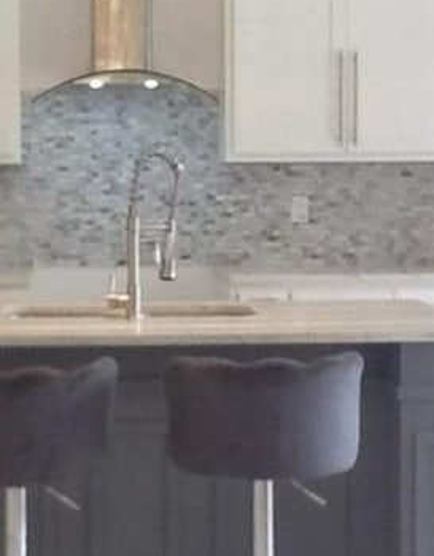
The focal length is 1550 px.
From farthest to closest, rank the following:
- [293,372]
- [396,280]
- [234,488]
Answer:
[396,280]
[234,488]
[293,372]

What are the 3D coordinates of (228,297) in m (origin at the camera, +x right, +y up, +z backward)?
(0.05, -0.08, -6.40)

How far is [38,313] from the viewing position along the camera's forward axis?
4747mm

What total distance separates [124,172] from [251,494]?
2699 mm

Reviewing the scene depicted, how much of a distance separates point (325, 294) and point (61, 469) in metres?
2.70

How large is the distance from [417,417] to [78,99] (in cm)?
294

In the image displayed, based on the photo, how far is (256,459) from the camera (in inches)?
152

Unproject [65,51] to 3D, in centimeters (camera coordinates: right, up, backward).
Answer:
(-67, 101, -684)

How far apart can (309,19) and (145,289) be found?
1.35 m

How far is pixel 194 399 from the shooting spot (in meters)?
3.92

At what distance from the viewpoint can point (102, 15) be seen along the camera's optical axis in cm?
656

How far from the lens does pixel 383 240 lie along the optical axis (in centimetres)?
709

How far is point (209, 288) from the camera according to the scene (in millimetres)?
6733

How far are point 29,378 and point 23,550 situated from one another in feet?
1.67

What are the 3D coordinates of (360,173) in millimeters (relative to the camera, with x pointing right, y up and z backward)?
(648, 473, -7051)

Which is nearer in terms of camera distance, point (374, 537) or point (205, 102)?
point (374, 537)

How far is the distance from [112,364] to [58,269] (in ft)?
9.25

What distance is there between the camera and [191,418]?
3.94 metres

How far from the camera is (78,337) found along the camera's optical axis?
4.20 metres

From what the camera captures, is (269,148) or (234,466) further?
(269,148)

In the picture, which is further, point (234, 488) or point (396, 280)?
point (396, 280)

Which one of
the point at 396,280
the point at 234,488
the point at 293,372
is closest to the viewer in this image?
the point at 293,372

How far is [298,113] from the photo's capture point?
6.62 m
